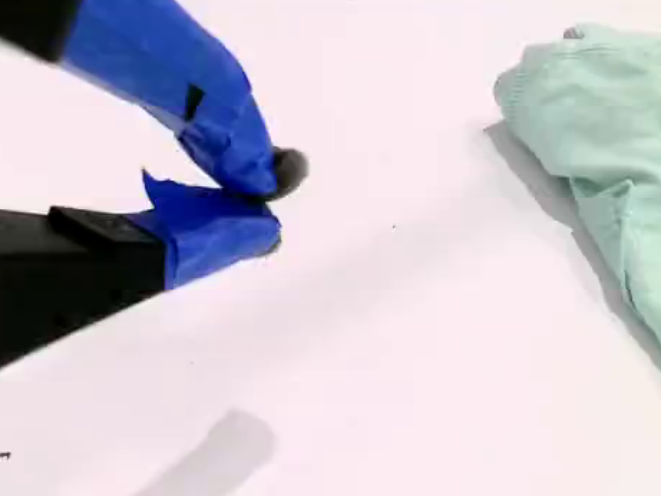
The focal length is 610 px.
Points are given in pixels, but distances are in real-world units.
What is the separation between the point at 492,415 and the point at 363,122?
20.9 centimetres

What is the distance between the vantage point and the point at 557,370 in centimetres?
14.9

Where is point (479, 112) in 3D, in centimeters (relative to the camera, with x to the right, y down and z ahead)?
(7.3, -7.3, 30.0)

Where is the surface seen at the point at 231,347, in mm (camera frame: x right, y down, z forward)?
(-28, 31, 178)

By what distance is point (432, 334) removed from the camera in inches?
6.58

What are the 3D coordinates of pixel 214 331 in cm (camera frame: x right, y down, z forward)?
(-3.5, 2.8, 18.6)

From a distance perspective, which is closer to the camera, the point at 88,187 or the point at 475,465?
the point at 475,465

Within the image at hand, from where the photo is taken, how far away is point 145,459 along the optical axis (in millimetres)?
149

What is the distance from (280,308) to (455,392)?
64 millimetres

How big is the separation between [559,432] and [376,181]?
145 millimetres

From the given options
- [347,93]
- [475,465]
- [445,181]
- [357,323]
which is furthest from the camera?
[347,93]

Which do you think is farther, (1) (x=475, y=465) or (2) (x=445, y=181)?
(2) (x=445, y=181)

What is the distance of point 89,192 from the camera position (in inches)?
11.48

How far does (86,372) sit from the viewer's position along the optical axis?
181 mm

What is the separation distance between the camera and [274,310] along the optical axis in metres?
0.190

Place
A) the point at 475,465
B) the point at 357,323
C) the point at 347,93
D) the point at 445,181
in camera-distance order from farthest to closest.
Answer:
the point at 347,93 > the point at 445,181 > the point at 357,323 > the point at 475,465

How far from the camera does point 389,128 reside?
305 millimetres

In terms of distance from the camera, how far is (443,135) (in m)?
0.285

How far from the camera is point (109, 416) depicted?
0.163m

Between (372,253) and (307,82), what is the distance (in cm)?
21.5

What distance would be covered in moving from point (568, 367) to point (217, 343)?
3.75 inches

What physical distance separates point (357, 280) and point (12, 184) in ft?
0.703
